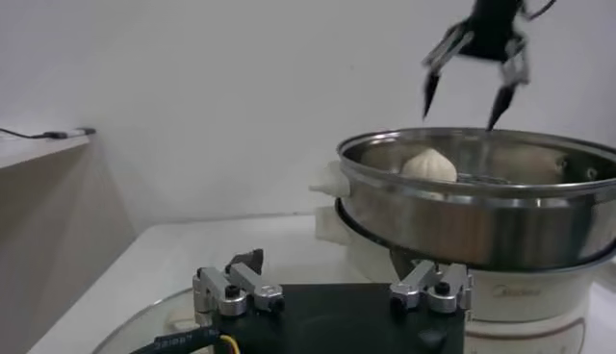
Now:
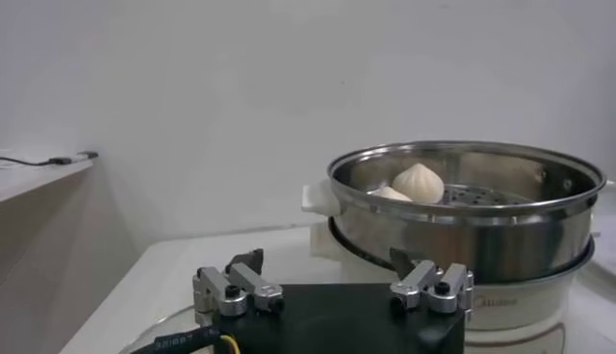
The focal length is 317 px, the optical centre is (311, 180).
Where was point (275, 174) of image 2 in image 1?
[279, 159]
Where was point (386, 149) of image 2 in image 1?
[398, 134]
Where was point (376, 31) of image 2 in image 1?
[390, 13]
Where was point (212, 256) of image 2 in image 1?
[211, 240]
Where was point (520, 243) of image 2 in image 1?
[547, 228]
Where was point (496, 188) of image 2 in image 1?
[511, 178]
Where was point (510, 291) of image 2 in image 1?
[532, 281]
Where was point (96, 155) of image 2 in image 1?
[94, 131]
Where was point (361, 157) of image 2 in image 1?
[372, 140]
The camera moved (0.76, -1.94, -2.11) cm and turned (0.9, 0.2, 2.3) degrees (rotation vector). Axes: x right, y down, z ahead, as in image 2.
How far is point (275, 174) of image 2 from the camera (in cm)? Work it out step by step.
Same point in image 1: (279, 159)
Lens distortion: small
Without the rotation = (279, 159) rotated by (-0.9, -0.2, -2.3) degrees = (277, 165)
Shift in y = 165 − 174 = -9 px, too small to triangulate
Depth by eye ≈ 72.3 cm
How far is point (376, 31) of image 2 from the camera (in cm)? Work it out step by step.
Same point in image 1: (390, 13)
Lens distortion: small
Without the rotation = (390, 13) rotated by (-0.9, -0.2, -2.3) degrees = (382, 16)
Shift in y = 16 − 31 = -15 px
Pixels from centre = 16 − 180 = -164 px
Depth = (focal length × move down − pixels from centre × move ahead) ÷ shift = (317 × (-1.94) − (-164) × (-2.11)) ÷ (-15) = (-614.98 − 346.04) ÷ (-15) = -961.02 ÷ (-15) = 64.1 cm
